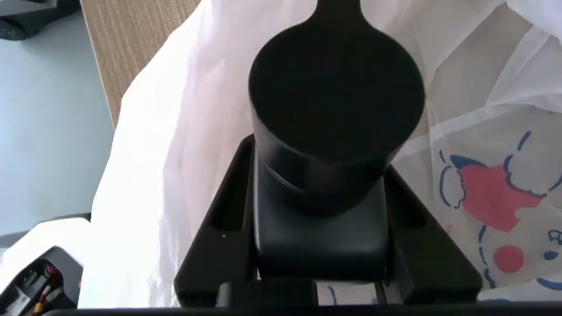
The distance between the lens and the point at (x=511, y=264) is 0.161 metres.
The estimated depth of the point at (x=456, y=127) from the camera is 0.190 metres.
Between the point at (x=83, y=35) and the point at (x=484, y=72), the one that comes first in depth is the point at (x=484, y=72).
The scene depth at the point at (x=445, y=147) is 0.188 metres.
The distance from the camera to the point at (x=441, y=191) is 0.183 metres.
The scene depth at the point at (x=463, y=143) is 0.188 metres.
